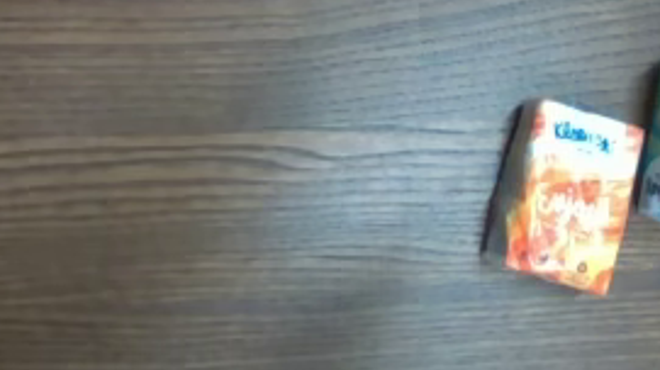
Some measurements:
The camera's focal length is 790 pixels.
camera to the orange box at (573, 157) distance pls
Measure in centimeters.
The orange box at (573, 157) sits 33.7 centimeters from the camera.

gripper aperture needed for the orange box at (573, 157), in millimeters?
In reality, the orange box at (573, 157) is 55 millimeters wide.

